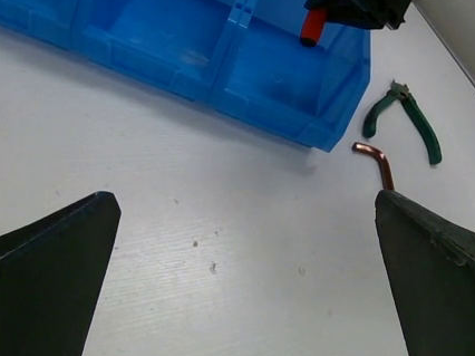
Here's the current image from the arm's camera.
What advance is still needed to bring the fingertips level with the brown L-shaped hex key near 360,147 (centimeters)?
The brown L-shaped hex key near 360,147: 27.1 centimeters.
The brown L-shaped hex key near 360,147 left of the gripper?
no
